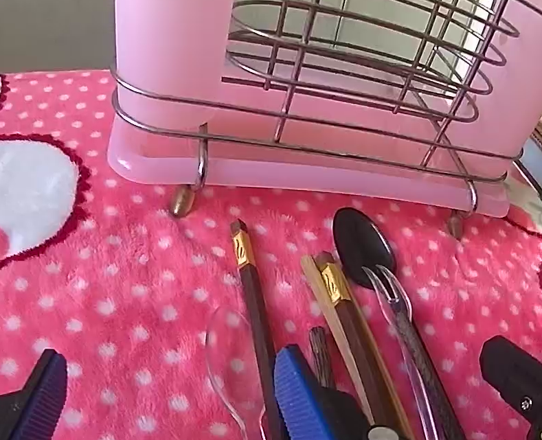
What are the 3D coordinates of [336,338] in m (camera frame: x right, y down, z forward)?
(0.032, 0.054, 0.193)

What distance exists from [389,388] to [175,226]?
13.5cm

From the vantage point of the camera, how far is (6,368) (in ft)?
0.47

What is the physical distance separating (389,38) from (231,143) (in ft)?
2.96

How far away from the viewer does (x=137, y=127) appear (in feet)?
0.68

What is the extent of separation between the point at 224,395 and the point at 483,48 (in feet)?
0.70

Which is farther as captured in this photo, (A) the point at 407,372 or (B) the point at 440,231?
(B) the point at 440,231

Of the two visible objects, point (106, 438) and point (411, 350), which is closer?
point (106, 438)

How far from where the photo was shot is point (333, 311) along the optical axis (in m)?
0.20

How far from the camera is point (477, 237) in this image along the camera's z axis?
0.955 feet

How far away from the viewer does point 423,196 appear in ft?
0.82

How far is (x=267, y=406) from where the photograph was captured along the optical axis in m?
0.16

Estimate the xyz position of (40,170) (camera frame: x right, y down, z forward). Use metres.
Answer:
(-0.139, -0.032, 0.229)

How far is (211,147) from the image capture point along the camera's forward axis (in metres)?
0.22

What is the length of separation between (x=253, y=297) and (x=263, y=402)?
5.1 cm

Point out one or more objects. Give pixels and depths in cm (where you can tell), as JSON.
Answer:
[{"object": "clear plastic spoon", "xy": [238, 377]}, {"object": "pink dotted blanket", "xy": [101, 315], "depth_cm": 17.3}, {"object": "black spoon", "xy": [363, 248], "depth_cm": 23.7}]

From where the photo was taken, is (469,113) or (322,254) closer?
(322,254)

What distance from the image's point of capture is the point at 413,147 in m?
0.26
